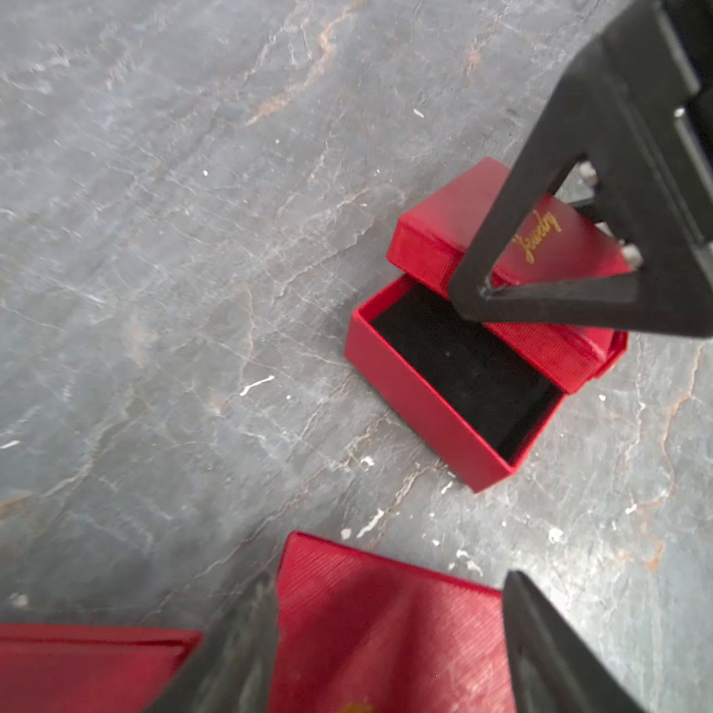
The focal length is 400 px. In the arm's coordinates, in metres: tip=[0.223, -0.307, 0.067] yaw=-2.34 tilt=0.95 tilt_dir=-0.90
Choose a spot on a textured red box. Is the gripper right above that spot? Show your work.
Textured red box: at (390, 630)
Where the gripper would land: (373, 584)
Error right in the image ~ 0.005 m
Error up in the image ~ -0.011 m
Image right, in the arm's axes = (cos(yaw), sin(yaw)) = (cos(-2.34), sin(-2.34)) = (-0.696, -0.718)
Image up, in the arm's axes = (-sin(yaw), cos(yaw)) = (0.718, -0.696)
Move = error right * image right + error up * image up = 0.005 * (-0.696, -0.718) + (-0.011) * (0.718, -0.696) = (-0.011, 0.004) m
Goal = tip + move = (0.223, -0.307) + (-0.011, 0.004) = (0.212, -0.303) m
Length of the move = sqrt((-0.011)**2 + 0.004**2) = 0.012 m
Lined up (within 0.02 m)? 0.012 < 0.02, so yes
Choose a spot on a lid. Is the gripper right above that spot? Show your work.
Lid: at (560, 248)
Where the gripper would land: (373, 584)
Error right in the image ~ 0.071 m
Error up in the image ~ 0.109 m
Image right, in the arm's axes = (cos(yaw), sin(yaw)) = (cos(-2.34), sin(-2.34)) = (-0.696, -0.718)
Image up, in the arm's axes = (-sin(yaw), cos(yaw)) = (0.718, -0.696)
Move = error right * image right + error up * image up = 0.071 * (-0.696, -0.718) + 0.109 * (0.718, -0.696) = (0.029, -0.127) m
Goal = tip + move = (0.223, -0.307) + (0.029, -0.127) = (0.252, -0.434) m
Length of the move = sqrt(0.029**2 + (-0.127)**2) = 0.130 m
Lined up (within 0.02 m)? 0.130 >= 0.02, so no
